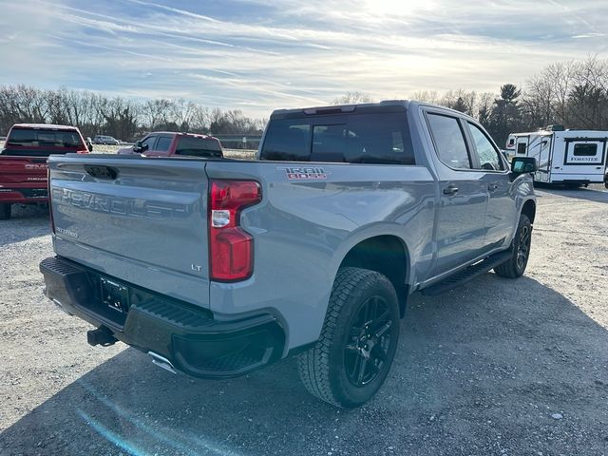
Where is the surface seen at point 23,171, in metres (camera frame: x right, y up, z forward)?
(-5.26, 1.06, 8.21)

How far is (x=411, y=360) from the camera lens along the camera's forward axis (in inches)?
141

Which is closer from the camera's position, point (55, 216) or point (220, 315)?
point (220, 315)

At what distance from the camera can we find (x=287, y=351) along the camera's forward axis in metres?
2.27

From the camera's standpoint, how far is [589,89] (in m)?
45.0

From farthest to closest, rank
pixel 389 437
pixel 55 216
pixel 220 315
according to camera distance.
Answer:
1. pixel 55 216
2. pixel 389 437
3. pixel 220 315

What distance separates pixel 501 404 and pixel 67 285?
293cm

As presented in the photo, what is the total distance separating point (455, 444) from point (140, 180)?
7.61 ft

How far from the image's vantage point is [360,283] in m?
2.67

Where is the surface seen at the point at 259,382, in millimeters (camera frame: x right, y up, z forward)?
(-321, -1121, 3184)

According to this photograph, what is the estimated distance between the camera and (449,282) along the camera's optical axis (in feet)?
13.1

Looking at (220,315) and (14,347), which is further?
(14,347)

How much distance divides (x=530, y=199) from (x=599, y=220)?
6459mm

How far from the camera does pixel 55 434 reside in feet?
8.36

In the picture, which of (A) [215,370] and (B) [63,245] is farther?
(B) [63,245]

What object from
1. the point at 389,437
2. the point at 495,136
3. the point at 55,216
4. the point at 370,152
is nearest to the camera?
the point at 389,437

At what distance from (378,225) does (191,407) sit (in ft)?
5.57

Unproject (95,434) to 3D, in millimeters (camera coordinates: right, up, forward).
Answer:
(-1218, -1207, 2562)

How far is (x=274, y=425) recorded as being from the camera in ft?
8.86

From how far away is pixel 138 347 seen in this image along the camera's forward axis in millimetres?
2219

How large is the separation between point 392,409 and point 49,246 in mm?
6040

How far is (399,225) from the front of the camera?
2988mm

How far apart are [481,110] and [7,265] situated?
210 ft
